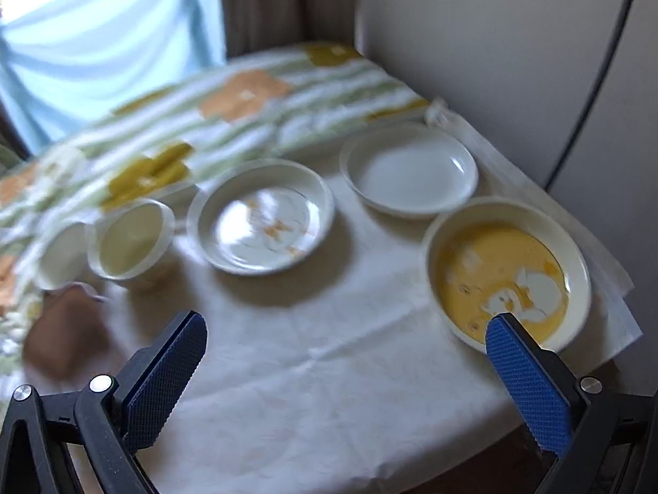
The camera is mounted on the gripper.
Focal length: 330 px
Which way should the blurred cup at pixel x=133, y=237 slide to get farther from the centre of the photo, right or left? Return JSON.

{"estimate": "left"}

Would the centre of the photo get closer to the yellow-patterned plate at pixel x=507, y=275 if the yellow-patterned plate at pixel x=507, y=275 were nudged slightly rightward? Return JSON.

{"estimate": "no"}

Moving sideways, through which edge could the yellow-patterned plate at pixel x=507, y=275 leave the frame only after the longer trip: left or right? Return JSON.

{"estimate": "left"}

